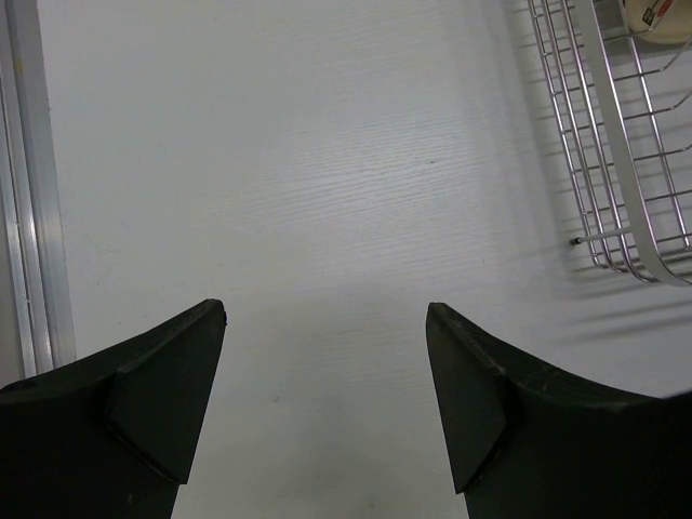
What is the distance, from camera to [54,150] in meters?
0.35

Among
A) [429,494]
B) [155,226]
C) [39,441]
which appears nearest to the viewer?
[39,441]

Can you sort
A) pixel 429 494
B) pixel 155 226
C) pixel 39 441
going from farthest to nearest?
pixel 155 226, pixel 429 494, pixel 39 441

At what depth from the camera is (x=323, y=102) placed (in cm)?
33.9

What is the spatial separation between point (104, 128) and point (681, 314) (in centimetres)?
47.6

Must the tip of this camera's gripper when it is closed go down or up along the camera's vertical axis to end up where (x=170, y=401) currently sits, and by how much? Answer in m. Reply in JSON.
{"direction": "down", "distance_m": 0.018}

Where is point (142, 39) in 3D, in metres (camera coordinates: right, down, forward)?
(-0.165, -0.189, 0.353)

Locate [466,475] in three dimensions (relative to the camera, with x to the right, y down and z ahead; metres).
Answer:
(0.031, 0.051, 0.102)

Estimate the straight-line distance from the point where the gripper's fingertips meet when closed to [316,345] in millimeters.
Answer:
183

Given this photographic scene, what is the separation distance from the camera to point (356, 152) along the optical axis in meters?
0.33

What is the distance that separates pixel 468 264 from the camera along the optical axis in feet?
1.06

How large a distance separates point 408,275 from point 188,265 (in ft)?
0.57

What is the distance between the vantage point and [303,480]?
320 millimetres

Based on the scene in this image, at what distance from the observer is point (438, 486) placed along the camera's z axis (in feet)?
1.03

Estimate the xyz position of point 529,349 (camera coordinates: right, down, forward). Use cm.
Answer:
(14.4, 6.5, 31.7)

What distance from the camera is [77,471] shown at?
70 millimetres

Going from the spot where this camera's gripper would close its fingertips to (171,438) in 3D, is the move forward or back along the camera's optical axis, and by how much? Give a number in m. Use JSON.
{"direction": "back", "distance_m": 0.044}

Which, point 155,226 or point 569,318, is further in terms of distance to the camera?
point 155,226

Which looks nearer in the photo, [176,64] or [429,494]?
[429,494]

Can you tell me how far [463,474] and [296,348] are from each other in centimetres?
23.1

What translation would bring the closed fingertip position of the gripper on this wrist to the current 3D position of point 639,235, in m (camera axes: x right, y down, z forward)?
(0.163, -0.032, 0.070)

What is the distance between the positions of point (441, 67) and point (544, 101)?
8.4 cm

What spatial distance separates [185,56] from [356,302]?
0.809ft

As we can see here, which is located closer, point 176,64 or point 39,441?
point 39,441

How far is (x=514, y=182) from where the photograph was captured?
1.068ft

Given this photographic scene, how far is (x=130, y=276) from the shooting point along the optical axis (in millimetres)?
340

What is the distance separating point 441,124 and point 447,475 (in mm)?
267
